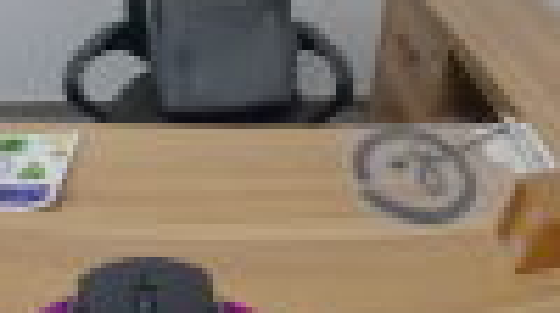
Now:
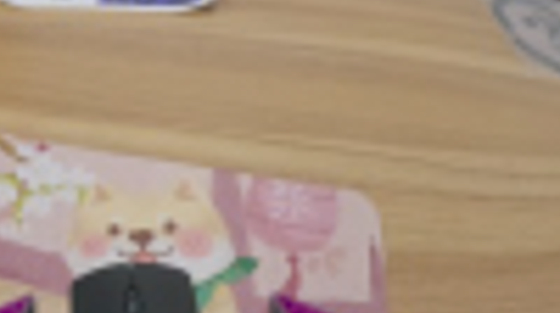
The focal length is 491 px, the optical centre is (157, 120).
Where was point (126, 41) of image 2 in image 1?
out of view
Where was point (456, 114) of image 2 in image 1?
[247, 297]
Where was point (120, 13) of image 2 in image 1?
out of view
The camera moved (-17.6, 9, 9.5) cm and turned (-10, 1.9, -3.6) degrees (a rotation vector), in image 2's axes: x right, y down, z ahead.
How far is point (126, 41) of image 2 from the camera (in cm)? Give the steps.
Match in image 1: out of view, so can't triangulate
Depth ~ 38.6 cm
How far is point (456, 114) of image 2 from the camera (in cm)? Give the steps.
Match in image 1: (247, 297)
Lens distortion: too large to triangulate
Depth ~ 33.2 cm
